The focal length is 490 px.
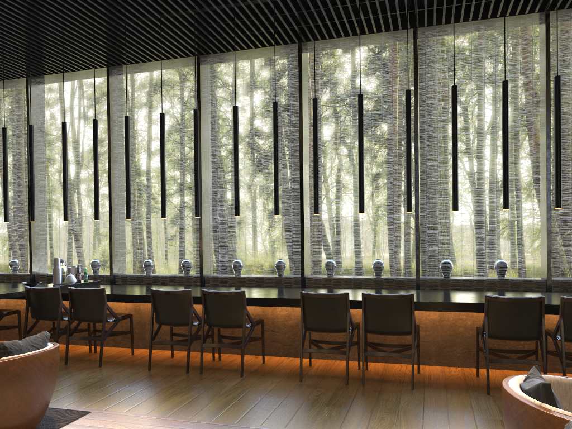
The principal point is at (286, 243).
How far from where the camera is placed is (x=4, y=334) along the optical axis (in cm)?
659

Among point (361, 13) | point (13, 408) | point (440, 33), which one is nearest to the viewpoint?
point (13, 408)

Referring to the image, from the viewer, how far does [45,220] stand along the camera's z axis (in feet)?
26.9

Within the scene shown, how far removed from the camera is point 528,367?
4.80 metres

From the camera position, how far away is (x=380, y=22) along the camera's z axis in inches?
248

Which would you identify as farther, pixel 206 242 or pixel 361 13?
pixel 206 242

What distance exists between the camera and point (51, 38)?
6.36m

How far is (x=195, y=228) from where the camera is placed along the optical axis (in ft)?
70.2

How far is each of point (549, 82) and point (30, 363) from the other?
6.02 m

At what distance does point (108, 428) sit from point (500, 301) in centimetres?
321

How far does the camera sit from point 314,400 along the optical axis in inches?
158

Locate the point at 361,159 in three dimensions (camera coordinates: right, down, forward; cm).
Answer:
(80, -89, 524)

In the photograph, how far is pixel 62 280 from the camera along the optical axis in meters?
6.54

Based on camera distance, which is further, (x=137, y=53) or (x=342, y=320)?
(x=137, y=53)

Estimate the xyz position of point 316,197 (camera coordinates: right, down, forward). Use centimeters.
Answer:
(33, -50, 538)

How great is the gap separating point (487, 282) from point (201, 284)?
3.82 meters

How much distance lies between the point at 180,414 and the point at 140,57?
532cm

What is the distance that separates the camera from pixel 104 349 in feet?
19.6

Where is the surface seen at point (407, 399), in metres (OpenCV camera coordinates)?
(0.99, 1.27, 4.02)

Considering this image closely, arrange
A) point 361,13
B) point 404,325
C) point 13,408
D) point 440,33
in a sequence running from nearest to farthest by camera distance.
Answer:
point 13,408, point 404,325, point 361,13, point 440,33

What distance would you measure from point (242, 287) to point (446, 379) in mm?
2729

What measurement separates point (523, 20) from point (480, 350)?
13.2 feet

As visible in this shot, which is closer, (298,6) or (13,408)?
(13,408)
